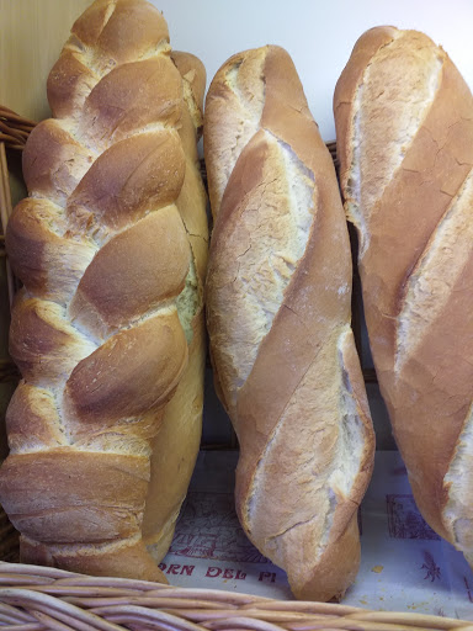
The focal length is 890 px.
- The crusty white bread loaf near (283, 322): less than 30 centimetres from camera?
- no
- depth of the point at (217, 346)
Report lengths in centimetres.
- I'd estimate 61.0 centimetres.
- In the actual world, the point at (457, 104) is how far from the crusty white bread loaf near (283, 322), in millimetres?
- The distance is about 185 millimetres.
